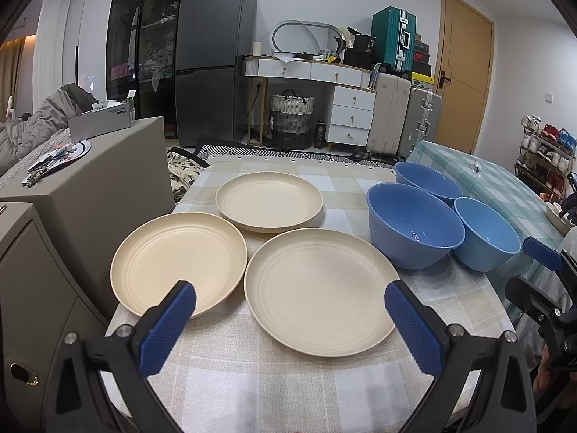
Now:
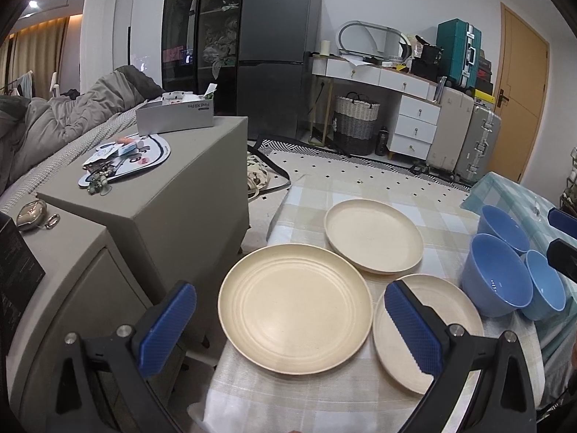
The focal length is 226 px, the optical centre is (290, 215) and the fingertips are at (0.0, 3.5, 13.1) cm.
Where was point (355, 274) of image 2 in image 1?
[234, 232]
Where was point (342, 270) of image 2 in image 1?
[225, 231]
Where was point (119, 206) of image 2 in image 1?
[44, 188]
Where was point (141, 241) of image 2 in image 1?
[58, 216]
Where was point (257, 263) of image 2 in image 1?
[148, 234]
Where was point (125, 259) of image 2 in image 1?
[48, 233]
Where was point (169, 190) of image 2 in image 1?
[81, 175]
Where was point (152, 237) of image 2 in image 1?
[69, 216]
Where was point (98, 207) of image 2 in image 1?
[30, 193]
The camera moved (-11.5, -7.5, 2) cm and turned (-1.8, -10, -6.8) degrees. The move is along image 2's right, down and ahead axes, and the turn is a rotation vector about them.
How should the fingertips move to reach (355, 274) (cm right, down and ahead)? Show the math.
Match in image 1: (234, 232)
Lens distortion: small
Corrected for the turn = (234, 232) rotated by (1.8, 10, 6.8) degrees = (273, 220)
Shift in x = 273 - 355 = -82 px
Pixels from centre = 273 - 290 = -17 px
Depth = (focal length * move right - pixels from centre * move ahead) / shift = (226 * (-11.5) - (-17) * 2) / (-82) = (-2599 - (-34)) / (-82) = -2565 / (-82) = 31.3 cm
Right of the camera ≈ 9.5 cm
Down from the camera ≈ 8.7 cm
From the fingertips = (right, down, depth) - fingertips = (9.5, 8.7, 31.3) - (0.0, 3.5, 13.1) = (9.5, 5.2, 18.2) cm
Between the fingers? no
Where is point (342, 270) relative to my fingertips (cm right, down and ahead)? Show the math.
Match in image 1: (225, 231)
Lens distortion: small
Corrected for the turn = (225, 231) rotated by (1.8, 10, 6.8) degrees = (265, 218)
Shift in x = 265 - 342 = -77 px
Pixels from centre = 265 - 290 = -25 px
Depth = (focal length * move right - pixels from centre * move ahead) / shift = (226 * (-11.5) - (-25) * 2) / (-77) = (-2599 - (-50)) / (-77) = -2549 / (-77) = 33.1 cm
Right of the camera ≈ 7.9 cm
Down from the camera ≈ 8.4 cm
From the fingertips = (right, down, depth) - fingertips = (7.9, 8.4, 33.1) - (0.0, 3.5, 13.1) = (7.9, 4.9, 20.0) cm
Between the fingers? no
